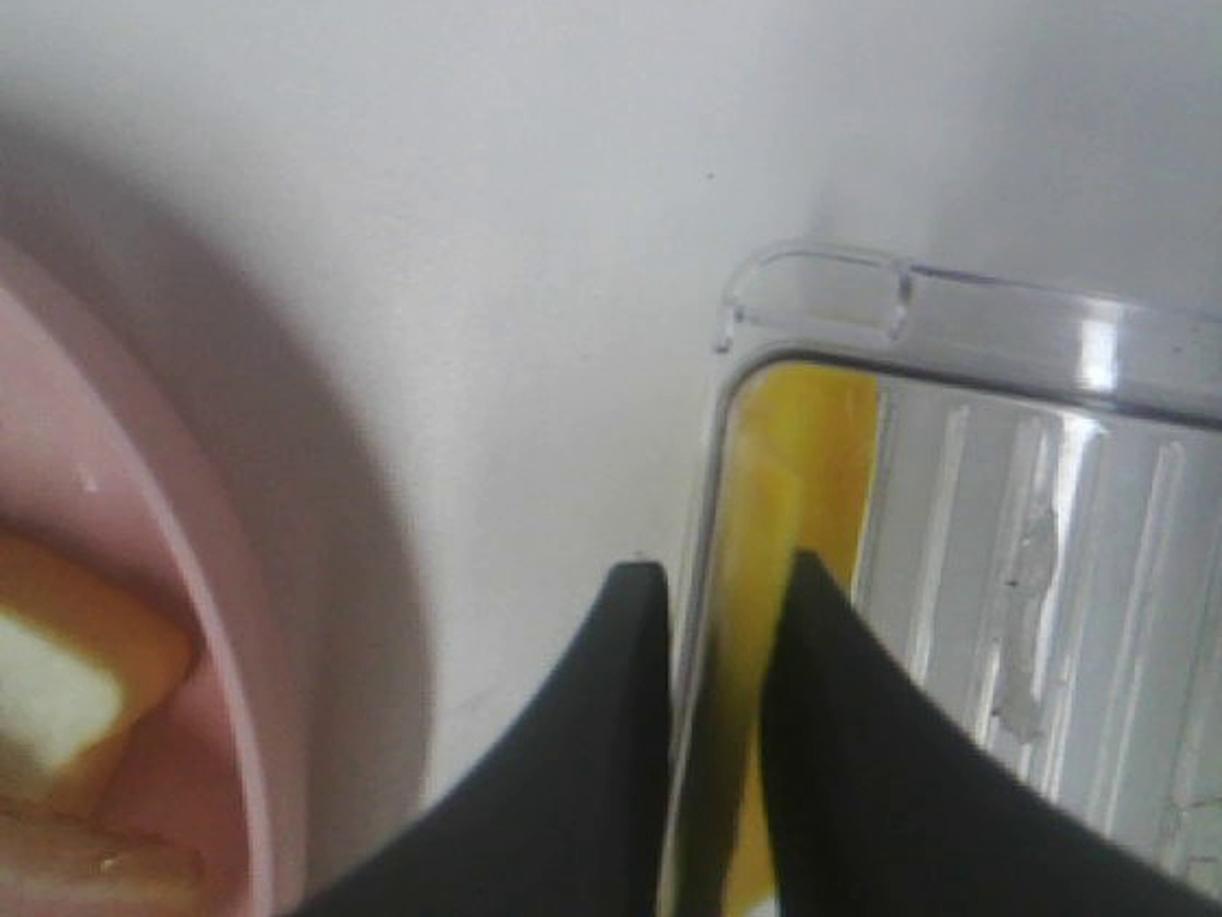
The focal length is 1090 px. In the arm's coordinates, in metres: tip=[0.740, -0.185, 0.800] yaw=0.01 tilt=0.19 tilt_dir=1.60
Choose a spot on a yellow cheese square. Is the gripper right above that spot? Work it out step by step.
Yellow cheese square: at (812, 446)
Going straight down, the gripper lands at: (691, 481)
Error right in the picture ≈ 0.020 m
Error up in the picture ≈ 0.007 m
Picture right, in the arm's axes = (cos(yaw), sin(yaw)) = (cos(0.01), sin(0.01)) = (1.000, 0.010)
Picture up, in the arm's axes = (-sin(yaw), cos(yaw)) = (-0.010, 1.000)
Move = error right × picture right + error up × picture up = 0.020 × (1.000, 0.010) + 0.007 × (-0.010, 1.000) = (0.020, 0.007) m
Target = tip + move = (0.740, -0.185) + (0.020, 0.007) = (0.760, -0.178) m
Distance to move = √(0.020² + 0.007²) = 0.021 m
Lined up (within 0.02 m)? 0.021 ≥ 0.02, so no
